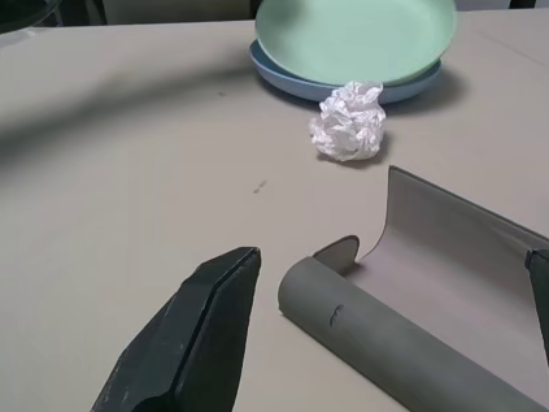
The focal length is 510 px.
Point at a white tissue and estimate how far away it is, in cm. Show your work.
Position in the image: (348, 130)
Endpoints: (310, 121), (382, 121)
Apparent span = 382 − 310 = 72 px
Actual span ≈ 5.7 cm
Depth = focal length × actual span ÷ apparent span = 510 × 5.7 ÷ 72 = 40.4 cm
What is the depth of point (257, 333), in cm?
24.0
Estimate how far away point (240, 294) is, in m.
0.11
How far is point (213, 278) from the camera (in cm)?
10.5
